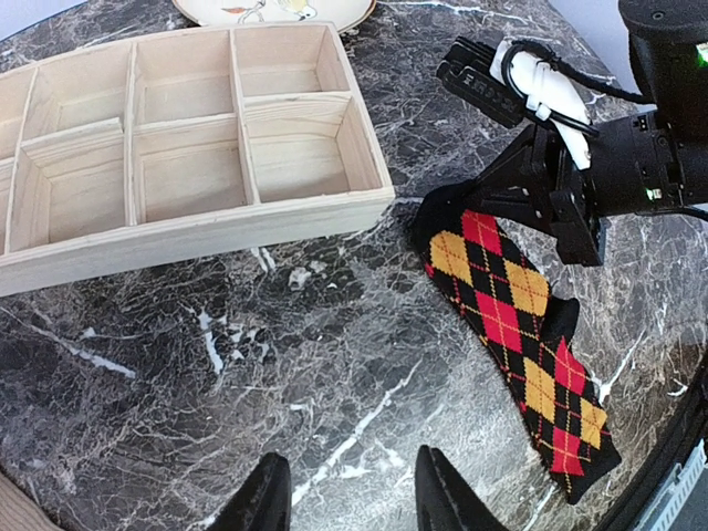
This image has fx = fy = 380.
<question>Determine whether the surface at (331, 448) or the surface at (541, 364) is closer to the camera. Return JSON.</question>
<answer>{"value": "surface at (331, 448)"}</answer>
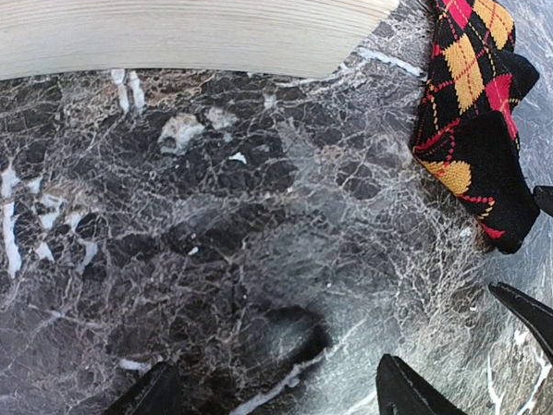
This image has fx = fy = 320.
<question>Determine whether the surface at (67, 285) or the surface at (399, 43) is closer to the camera. Return JSON.</question>
<answer>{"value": "surface at (67, 285)"}</answer>
